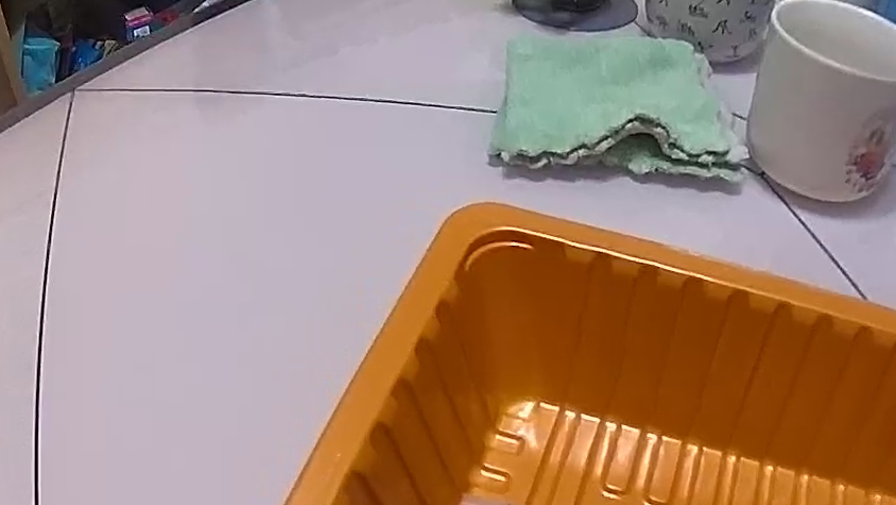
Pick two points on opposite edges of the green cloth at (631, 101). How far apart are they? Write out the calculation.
Physical span ≈ 11.8 cm
Edges: (505, 90), (727, 110)
Span in pixels = √((727 - 505)² + (110 - 90)²) = 223 px
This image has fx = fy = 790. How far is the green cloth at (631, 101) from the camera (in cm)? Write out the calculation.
Depth = focal length × physical span / span in pixels = 790 × 11.8 / 223 = 41.8 cm
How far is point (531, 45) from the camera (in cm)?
43.0
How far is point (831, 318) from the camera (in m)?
0.246
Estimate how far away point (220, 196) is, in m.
0.368
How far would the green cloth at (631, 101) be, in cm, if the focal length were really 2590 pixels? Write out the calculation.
Depth = focal length × physical span / span in pixels = 2590 × 11.8 / 223 = 137.0 cm
